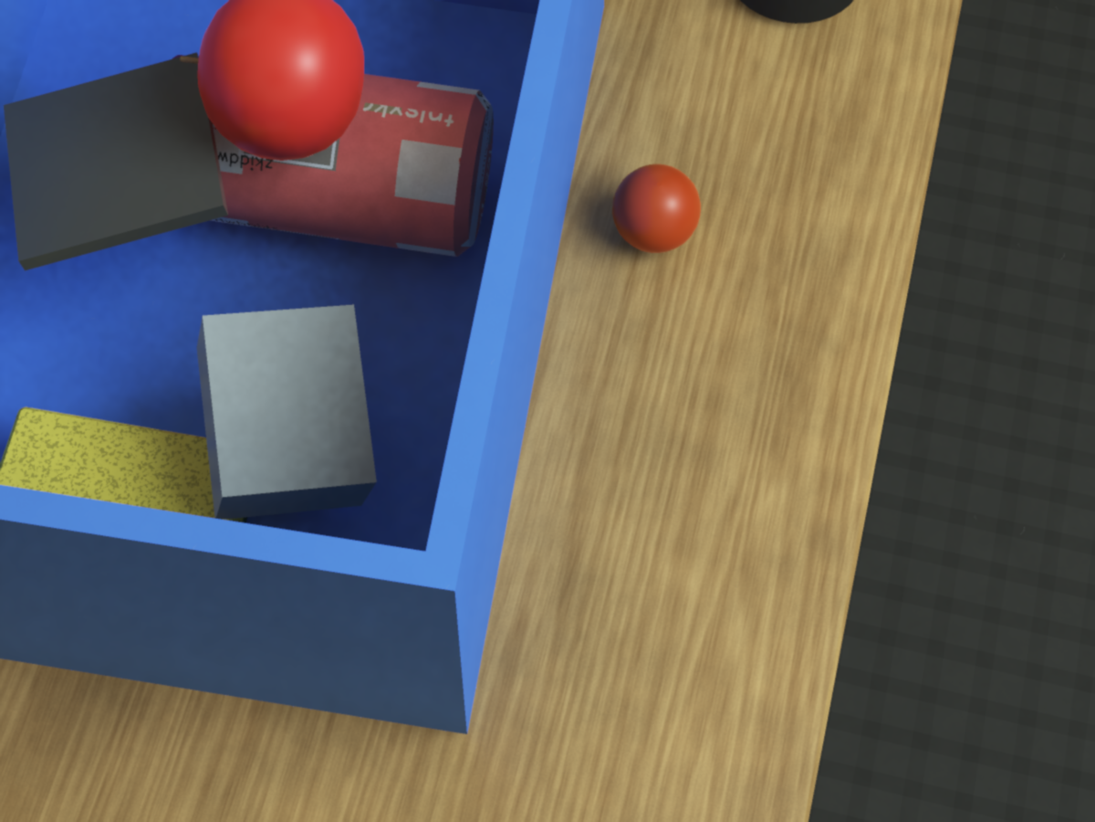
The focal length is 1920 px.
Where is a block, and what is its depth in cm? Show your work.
Location: (285, 411)
Edge pixels: (275, 310), (297, 512)
Apparent size = √((297 - 275)² + (512 - 310)²) = 203 px
Real size ≈ 8.8 cm
Depth = focal length · real size / apparent size = 1920 · 8.8 / 203 = 83.2 cm
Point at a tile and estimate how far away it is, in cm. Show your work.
Location: (111, 163)
Edge pixels: (12, 188), (213, 133)
Apparent size = √((213 - 12)² + (188 - 133)²) = 208 px
Real size ≈ 9.3 cm
Depth = focal length · real size / apparent size = 1920 · 9.3 / 208 = 85.8 cm
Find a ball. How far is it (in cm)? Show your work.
Location: (656, 208)
Edge pixels: (656, 163), (656, 252)
Apparent size = 252 - 163 = 89 px
Real size ≈ 4.2 cm
Depth = focal length · real size / apparent size = 1920 · 4.2 / 89 = 90.6 cm
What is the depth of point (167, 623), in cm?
76.3
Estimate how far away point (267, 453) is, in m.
0.796
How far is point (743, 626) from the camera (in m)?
0.855
